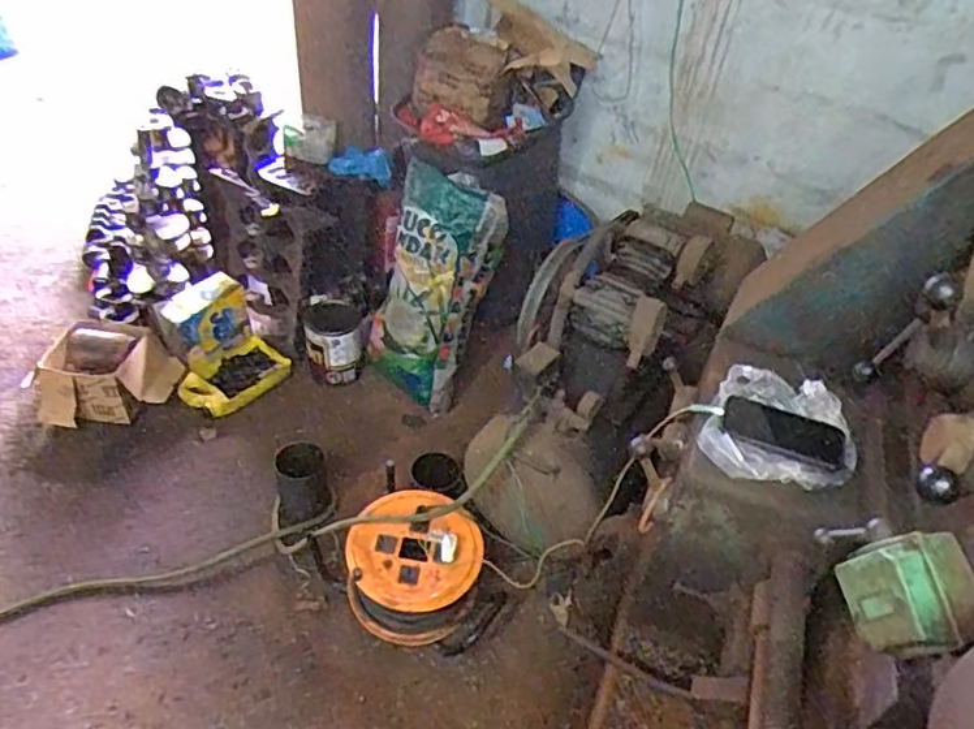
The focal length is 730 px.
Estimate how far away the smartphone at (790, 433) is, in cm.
103.2
